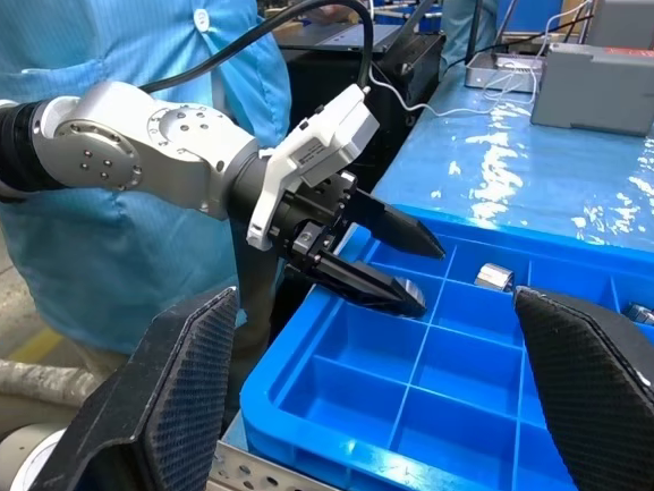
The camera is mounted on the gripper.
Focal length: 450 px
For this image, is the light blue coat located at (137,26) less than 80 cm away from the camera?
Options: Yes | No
Yes
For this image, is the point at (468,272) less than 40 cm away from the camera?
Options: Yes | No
Yes
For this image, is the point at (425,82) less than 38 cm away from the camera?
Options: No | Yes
No
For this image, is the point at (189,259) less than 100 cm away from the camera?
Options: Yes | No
Yes
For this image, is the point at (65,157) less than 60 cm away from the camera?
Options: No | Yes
Yes
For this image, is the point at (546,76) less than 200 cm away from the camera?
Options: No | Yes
Yes
